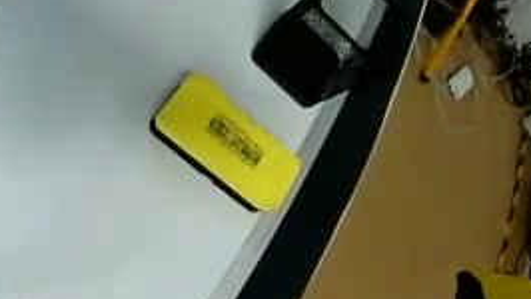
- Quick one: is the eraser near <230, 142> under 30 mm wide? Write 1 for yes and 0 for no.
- 0
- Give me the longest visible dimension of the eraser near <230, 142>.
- ~113 mm
